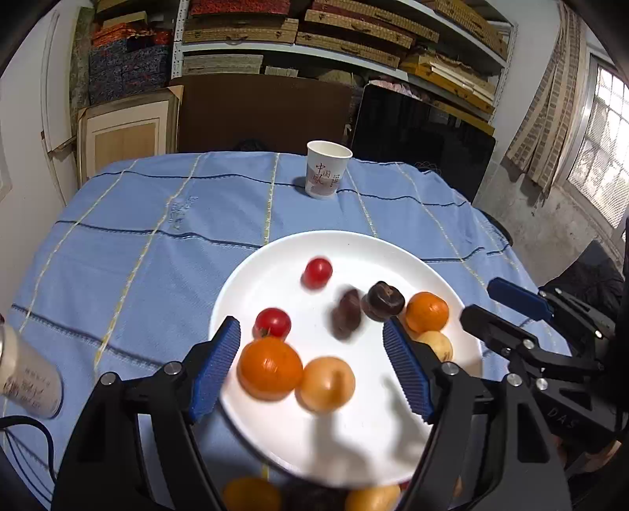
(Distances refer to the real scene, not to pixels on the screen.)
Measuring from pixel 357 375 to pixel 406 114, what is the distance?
123.5 cm

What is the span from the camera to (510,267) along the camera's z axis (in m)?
0.348

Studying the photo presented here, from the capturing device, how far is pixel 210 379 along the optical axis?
0.077 meters

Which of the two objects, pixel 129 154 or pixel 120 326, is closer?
pixel 120 326

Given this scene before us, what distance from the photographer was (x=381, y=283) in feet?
0.791

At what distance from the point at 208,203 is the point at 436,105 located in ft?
4.652

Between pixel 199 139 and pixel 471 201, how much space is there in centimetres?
174.9

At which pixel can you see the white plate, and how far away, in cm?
(244, 283), 20.9 cm

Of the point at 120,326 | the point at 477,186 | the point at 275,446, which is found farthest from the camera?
the point at 477,186

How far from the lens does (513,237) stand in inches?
45.50

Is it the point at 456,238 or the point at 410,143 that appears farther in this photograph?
the point at 410,143

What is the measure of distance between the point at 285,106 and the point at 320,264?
41.37 inches

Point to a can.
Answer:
(28,377)

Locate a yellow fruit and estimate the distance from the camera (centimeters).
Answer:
[326, 383], 15.2 centimeters

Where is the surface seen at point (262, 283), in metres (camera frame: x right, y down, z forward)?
(-0.046, 0.023, 0.222)

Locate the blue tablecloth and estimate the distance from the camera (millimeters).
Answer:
(157, 267), 233 millimeters

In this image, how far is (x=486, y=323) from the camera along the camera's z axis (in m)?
0.109

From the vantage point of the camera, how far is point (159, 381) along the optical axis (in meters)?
0.063

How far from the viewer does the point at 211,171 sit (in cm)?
39.4

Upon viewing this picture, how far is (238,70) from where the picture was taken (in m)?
0.856

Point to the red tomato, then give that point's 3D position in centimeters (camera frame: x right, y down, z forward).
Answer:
(316, 271), at (0.5, 1.2, 23.4)

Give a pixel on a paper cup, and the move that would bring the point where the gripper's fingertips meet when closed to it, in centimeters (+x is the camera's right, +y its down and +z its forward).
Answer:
[327,169], offset (2.5, -17.1, 21.8)

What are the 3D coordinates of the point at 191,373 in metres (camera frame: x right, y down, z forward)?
(-0.043, 0.041, 0.072)
